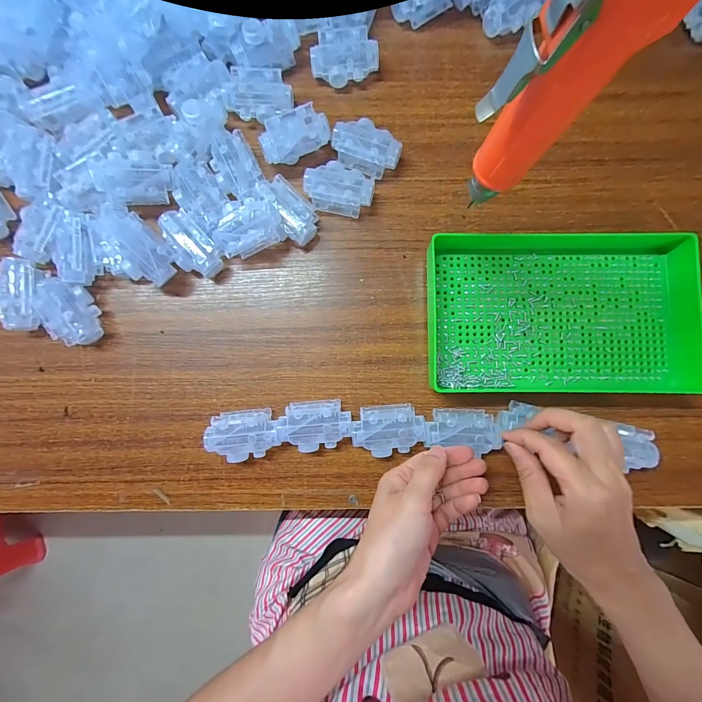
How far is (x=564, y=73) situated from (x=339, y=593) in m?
0.304

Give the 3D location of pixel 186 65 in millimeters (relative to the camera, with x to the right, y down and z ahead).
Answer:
(-165, -285, 332)

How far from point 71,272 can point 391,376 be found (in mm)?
329

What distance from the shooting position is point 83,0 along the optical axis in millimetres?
309

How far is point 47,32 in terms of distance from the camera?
324 mm

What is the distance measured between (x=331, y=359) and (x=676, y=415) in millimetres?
349

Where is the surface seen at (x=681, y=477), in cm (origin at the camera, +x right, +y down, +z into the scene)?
(32.2, 12.3, 32.3)

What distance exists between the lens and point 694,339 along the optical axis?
303 millimetres

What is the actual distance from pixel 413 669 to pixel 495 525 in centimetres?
21.8

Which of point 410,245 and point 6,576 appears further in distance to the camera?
point 6,576

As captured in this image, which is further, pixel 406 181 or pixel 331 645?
pixel 406 181

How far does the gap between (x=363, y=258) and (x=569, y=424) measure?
0.774 ft

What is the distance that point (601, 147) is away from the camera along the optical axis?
35.5 centimetres

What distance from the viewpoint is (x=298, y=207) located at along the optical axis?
1.061ft

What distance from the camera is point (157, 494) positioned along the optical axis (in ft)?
1.078

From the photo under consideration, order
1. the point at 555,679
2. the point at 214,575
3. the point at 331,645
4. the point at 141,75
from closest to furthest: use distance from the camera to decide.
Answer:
the point at 331,645, the point at 555,679, the point at 141,75, the point at 214,575

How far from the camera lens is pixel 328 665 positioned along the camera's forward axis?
8.39 inches

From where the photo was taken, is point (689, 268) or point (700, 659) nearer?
point (700, 659)

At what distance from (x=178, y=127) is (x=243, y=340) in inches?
8.31

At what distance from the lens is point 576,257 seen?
33.3 centimetres

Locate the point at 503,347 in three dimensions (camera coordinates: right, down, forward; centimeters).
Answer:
(15.0, -0.3, 32.7)

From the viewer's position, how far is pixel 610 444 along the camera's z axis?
0.245m

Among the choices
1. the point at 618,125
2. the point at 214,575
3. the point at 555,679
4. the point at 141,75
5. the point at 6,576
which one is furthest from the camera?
the point at 214,575
